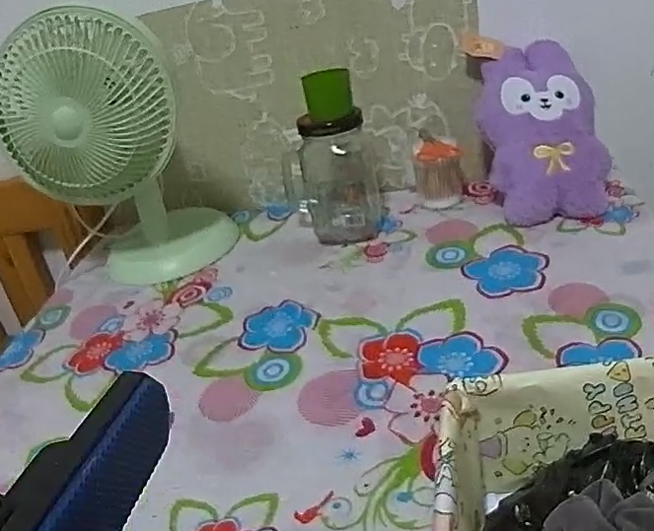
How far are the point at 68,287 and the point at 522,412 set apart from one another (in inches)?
23.48

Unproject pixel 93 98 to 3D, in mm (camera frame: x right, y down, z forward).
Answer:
(-229, -155, 541)

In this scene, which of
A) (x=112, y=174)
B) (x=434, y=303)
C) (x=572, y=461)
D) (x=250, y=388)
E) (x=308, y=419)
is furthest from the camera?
(x=112, y=174)

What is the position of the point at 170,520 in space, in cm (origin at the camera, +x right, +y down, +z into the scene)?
(-10.9, 17.2, 37.5)

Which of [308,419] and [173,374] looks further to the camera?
[173,374]

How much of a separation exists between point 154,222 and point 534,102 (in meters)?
0.46

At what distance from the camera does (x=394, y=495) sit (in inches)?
14.29

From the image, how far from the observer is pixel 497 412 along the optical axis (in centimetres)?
29.8

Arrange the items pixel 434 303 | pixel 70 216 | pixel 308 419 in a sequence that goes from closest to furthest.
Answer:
pixel 308 419
pixel 434 303
pixel 70 216

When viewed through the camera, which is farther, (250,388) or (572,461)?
(250,388)

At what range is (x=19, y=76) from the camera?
537 mm

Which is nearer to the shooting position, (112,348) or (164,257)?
(112,348)

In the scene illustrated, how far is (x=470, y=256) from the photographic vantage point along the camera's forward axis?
600 millimetres

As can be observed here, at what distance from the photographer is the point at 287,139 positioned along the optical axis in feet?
2.55

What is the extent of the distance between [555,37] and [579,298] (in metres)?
0.36

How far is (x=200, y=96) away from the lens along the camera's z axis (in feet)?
2.50

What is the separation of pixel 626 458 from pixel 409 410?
187 millimetres

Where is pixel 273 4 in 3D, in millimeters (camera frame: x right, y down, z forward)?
(-72, -316, 695)

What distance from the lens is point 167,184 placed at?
829 mm

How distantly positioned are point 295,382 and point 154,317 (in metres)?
0.21

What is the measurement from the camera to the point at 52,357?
1.896 feet

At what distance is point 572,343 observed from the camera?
447 millimetres

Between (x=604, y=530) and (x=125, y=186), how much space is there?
550 mm
